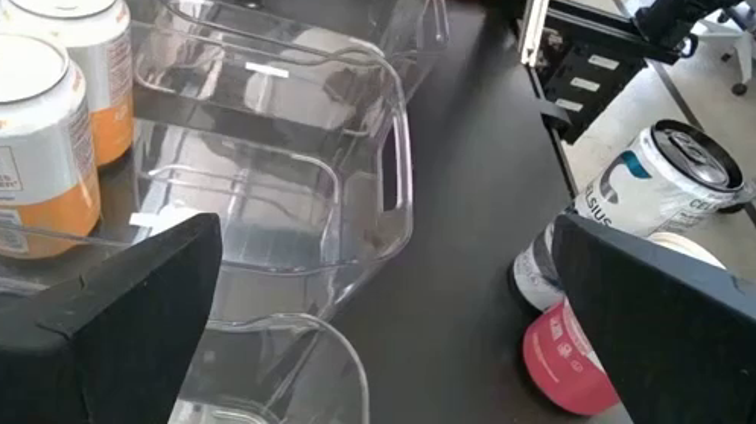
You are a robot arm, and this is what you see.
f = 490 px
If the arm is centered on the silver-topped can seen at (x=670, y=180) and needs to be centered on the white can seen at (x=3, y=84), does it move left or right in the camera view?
Left
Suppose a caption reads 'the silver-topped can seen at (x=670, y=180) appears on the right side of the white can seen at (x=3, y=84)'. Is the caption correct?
Yes
